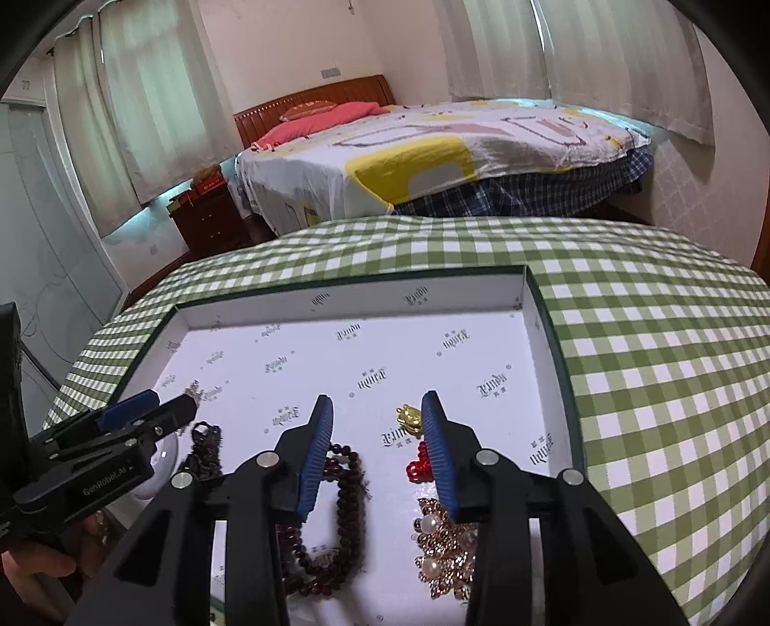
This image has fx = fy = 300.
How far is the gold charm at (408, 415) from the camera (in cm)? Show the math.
Physical size ≈ 1.6 cm
Edge pixels: (408, 404), (410, 434)
Apparent size = √((410 − 408)² + (434 − 404)²) = 30 px
Distance = focal length × physical size ÷ apparent size = 300 × 1.6 ÷ 30 = 16.0 cm
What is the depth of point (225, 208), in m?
1.708
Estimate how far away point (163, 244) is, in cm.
186.0
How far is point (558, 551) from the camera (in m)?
0.047
